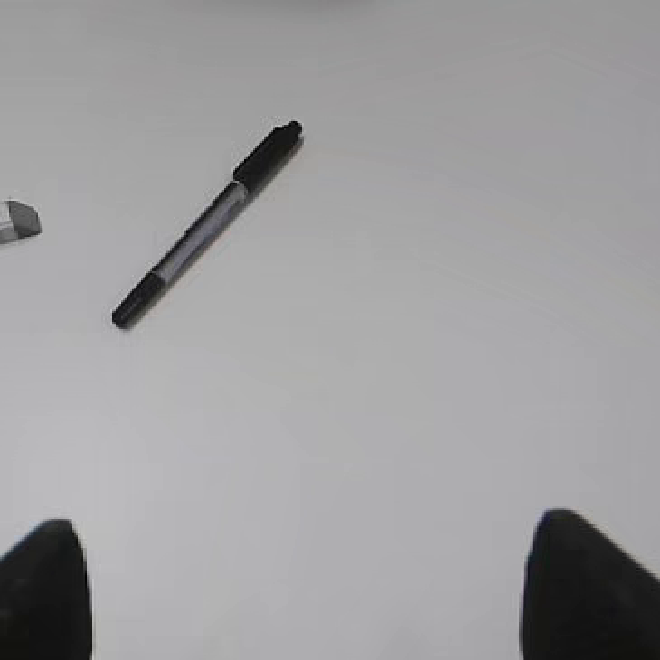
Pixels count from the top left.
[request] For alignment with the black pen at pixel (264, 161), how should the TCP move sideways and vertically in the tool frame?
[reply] 1.7 cm to the left; 0.3 cm up
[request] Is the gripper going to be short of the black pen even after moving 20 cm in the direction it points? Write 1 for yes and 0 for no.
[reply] 1
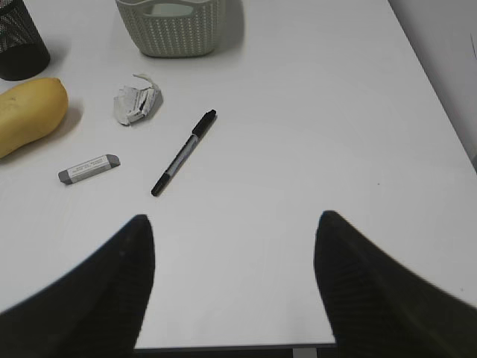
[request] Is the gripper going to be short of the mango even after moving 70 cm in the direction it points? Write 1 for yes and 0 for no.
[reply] 0
